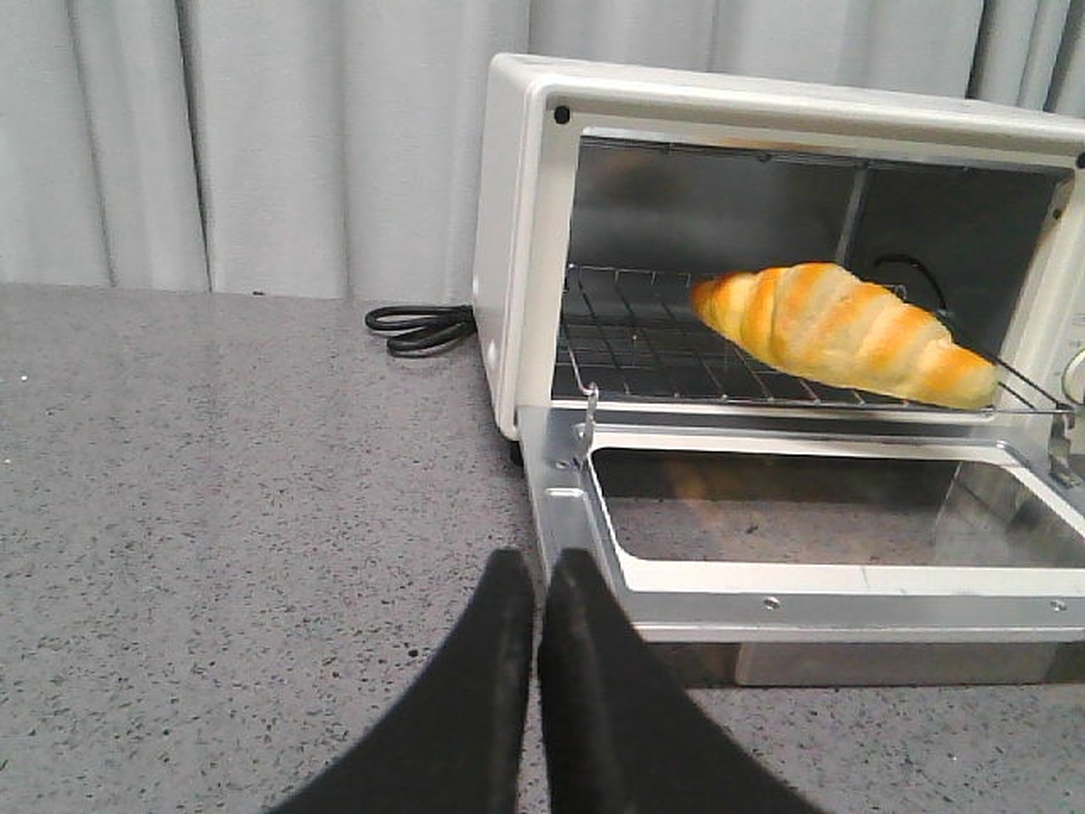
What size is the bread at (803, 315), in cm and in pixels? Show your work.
Actual size ≈ 15.2 cm
Endpoints: (695, 285), (993, 370)
Size in the image = sqrt((993 - 695)^2 + (370 - 285)^2) = 310 px
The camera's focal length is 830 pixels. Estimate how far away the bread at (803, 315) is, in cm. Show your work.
Depth = focal length * actual size / size in the image = 830 * 15.2 / 310 = 40.7 cm
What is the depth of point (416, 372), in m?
0.567
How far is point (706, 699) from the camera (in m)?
0.315
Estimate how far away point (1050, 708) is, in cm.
32.8
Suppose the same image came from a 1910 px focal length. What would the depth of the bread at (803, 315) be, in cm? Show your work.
Depth = focal length * actual size / size in the image = 1910 * 15.2 / 310 = 93.7 cm
